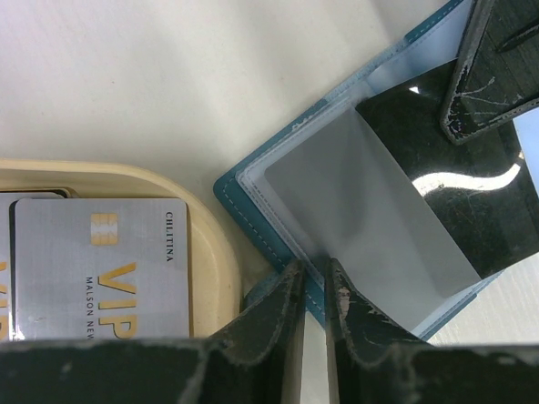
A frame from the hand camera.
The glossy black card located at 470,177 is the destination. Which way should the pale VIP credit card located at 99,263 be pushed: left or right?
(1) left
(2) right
(2)
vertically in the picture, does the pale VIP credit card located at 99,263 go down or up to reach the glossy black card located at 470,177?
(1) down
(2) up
(2)
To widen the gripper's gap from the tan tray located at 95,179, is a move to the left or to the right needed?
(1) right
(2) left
(1)
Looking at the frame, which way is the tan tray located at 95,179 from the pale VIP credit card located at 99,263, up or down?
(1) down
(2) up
(2)
